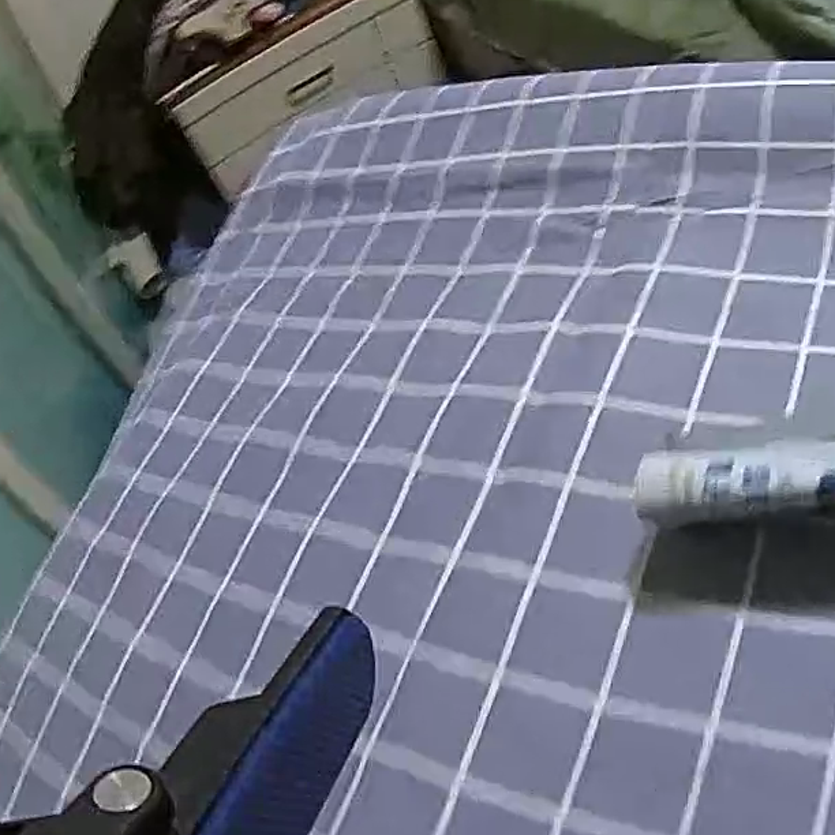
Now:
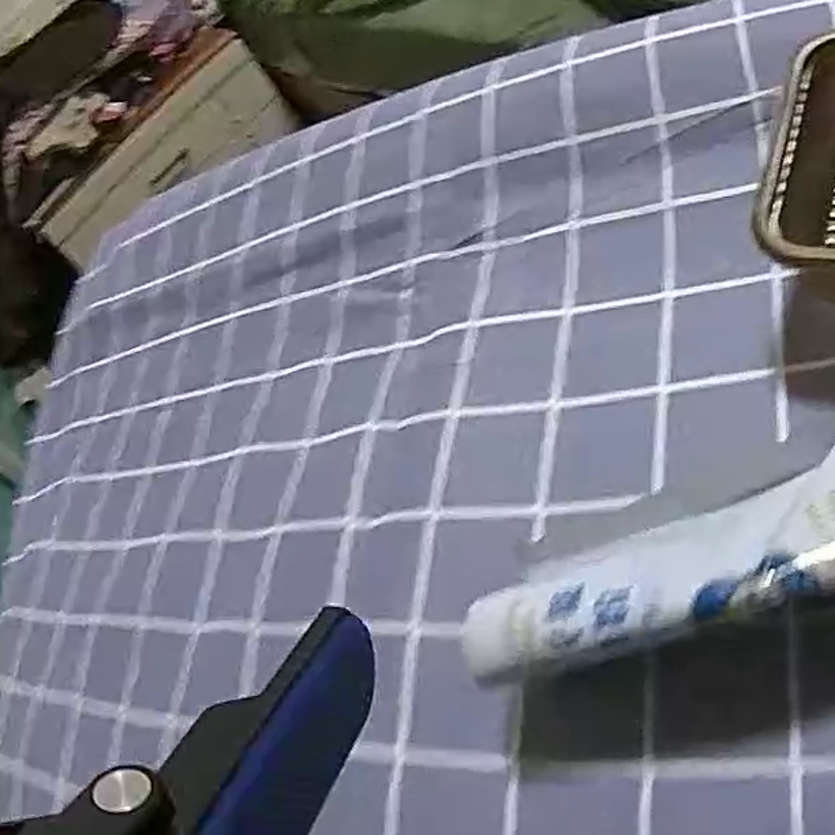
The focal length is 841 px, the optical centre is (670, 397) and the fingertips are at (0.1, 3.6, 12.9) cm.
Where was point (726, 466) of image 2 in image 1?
out of view
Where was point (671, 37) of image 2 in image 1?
out of view
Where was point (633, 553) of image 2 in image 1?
[768, 450]
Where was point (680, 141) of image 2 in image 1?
out of view
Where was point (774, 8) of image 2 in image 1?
out of view
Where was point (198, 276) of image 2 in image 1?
[403, 174]
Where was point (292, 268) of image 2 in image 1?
[495, 187]
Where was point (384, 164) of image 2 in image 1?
[596, 123]
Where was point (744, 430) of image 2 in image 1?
out of view
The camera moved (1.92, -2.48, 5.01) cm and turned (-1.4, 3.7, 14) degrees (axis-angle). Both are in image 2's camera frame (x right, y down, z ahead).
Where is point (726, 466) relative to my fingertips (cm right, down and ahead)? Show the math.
In image 1: out of view, so can't triangulate
Estimated depth ≈ 16.9 cm
Right of the camera = (x − centre x) × depth / focal length = (726 − 670) × 16.9 / 841 = 1.1 cm
Down from the camera = (y − centre y) × depth / focal length = (466 − 397) × 16.9 / 841 = 1.4 cm
From the fingertips = (right, down, depth) − fingertips = (1.1, 1.4, 16.9) − (0.1, 3.6, 12.9) = (1.0, -2.2, 4.0) cm
Between the fingers? no
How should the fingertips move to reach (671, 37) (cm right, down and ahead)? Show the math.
In image 1: out of view, so can't triangulate
Estimated depth ≈ 22.8 cm
Right of the camera ≈ 0.0 cm
Down from the camera ≈ -10.5 cm
From the fingertips = (right, down, depth) − fingertips = (0.0, -10.5, 22.8) − (0.1, 3.6, 12.9) = (-0.1, -14.1, 9.9) cm
Between the fingers? no
